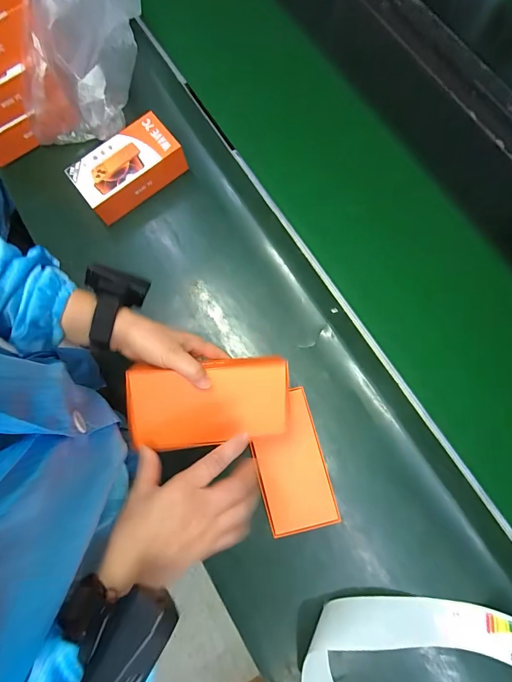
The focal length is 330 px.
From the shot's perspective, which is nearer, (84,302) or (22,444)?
(22,444)

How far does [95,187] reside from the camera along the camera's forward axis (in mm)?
548

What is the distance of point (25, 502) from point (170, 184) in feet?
1.905

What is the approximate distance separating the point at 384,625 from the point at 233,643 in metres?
0.918

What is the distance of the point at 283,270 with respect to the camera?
0.557 meters

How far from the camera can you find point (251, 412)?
1.210ft

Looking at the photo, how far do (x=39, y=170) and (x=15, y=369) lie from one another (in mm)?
638

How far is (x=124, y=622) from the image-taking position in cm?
20.1

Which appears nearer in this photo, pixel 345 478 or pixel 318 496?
pixel 318 496

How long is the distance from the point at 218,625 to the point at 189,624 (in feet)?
0.332

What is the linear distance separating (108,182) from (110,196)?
2.3cm

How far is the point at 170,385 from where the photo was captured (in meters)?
0.366

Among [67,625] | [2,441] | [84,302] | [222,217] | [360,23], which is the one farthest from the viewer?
[360,23]

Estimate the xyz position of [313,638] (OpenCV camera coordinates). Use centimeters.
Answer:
(7.5, 38.7, 42.4)

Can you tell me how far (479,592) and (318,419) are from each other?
310 mm

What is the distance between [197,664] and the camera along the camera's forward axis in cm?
105.6

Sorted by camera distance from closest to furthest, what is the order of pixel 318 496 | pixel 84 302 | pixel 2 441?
pixel 2 441, pixel 84 302, pixel 318 496

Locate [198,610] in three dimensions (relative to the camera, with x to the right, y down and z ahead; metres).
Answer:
(-0.196, 0.927, 1.116)

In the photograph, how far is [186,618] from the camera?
110.2 centimetres

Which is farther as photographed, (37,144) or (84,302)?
(37,144)

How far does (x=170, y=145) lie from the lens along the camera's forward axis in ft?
1.809

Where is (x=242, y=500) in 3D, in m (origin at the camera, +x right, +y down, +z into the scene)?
(-0.013, 0.144, 0.295)

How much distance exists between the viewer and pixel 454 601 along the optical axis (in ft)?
1.496
